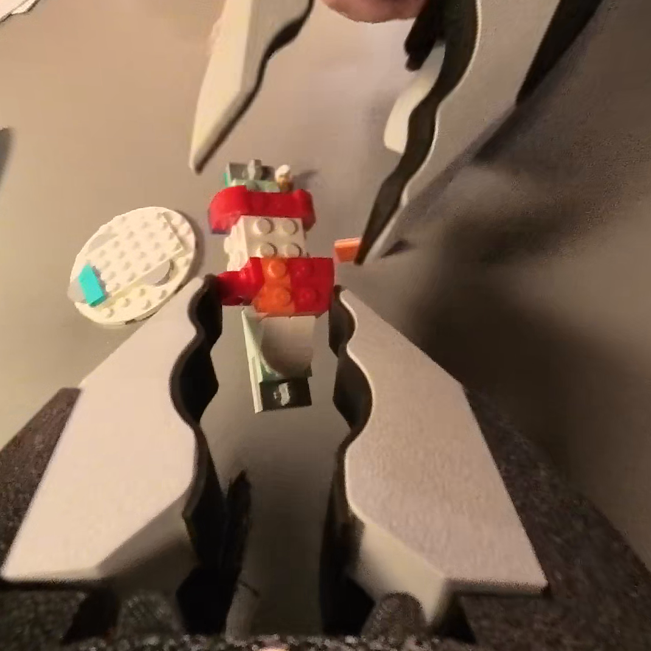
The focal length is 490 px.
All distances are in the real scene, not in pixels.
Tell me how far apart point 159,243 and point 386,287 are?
0.340ft

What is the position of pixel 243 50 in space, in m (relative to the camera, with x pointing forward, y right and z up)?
(0.130, -0.023, 0.073)

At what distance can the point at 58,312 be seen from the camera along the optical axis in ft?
0.71

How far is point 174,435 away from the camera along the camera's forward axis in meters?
0.08

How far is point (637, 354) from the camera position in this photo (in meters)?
0.16

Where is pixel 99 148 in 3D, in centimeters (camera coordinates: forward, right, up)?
(27.1, -13.1, 10.1)

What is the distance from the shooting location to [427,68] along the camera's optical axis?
0.18 metres

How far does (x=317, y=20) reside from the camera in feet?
0.93

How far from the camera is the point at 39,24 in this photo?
1.203 feet

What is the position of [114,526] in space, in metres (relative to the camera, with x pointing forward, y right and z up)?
(0.065, -0.030, -0.028)

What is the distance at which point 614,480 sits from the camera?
14.4 centimetres

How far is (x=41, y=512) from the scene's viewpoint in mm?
65

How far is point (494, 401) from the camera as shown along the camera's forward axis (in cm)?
16.1
